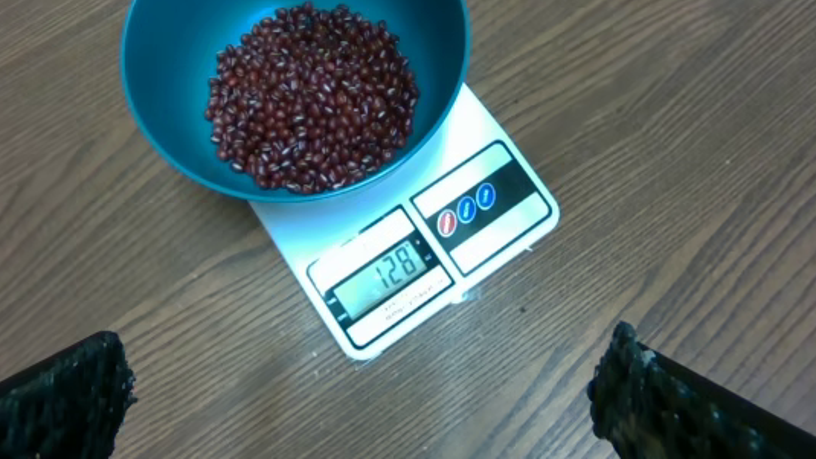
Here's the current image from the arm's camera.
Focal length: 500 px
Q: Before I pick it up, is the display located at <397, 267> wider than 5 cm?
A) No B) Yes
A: A
